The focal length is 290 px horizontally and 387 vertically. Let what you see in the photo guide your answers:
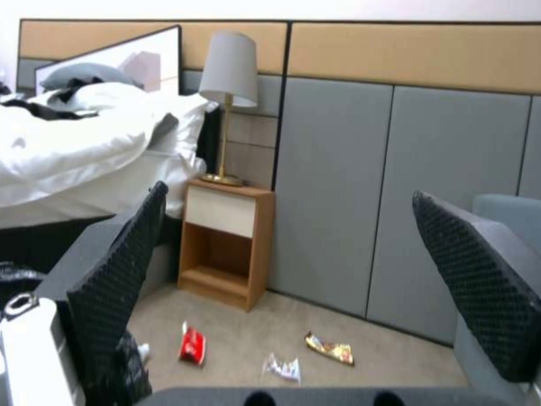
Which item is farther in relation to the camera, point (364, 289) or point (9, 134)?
point (364, 289)

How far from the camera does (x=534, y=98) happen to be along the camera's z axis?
4.011 feet

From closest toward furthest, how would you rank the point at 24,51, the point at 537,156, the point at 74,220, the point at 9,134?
the point at 9,134, the point at 74,220, the point at 537,156, the point at 24,51

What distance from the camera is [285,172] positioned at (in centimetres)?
154.9

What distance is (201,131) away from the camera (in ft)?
5.343

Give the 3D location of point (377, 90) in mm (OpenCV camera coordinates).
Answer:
(514, -405, 1399)

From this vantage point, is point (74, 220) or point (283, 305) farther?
point (283, 305)

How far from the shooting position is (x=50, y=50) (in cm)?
203.0

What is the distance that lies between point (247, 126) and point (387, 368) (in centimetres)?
108.6

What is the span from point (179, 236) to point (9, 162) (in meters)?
0.817

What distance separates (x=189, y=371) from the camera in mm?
900

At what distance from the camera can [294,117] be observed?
1518 mm

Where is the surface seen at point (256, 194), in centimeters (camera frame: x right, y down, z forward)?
(-6.0, -2.7, 128.9)

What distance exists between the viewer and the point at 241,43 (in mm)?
1357

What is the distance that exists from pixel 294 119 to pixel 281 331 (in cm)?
79.5

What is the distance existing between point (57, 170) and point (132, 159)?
283 mm

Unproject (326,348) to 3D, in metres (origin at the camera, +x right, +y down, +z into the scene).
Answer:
(0.220, 0.427, 1.130)

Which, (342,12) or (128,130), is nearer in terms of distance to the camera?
(128,130)

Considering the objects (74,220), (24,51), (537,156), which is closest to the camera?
(74,220)

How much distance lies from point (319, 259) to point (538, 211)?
89.0cm

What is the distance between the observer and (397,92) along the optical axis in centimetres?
137.3

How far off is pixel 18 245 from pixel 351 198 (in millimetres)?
1289

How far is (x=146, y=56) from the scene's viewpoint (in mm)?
1702
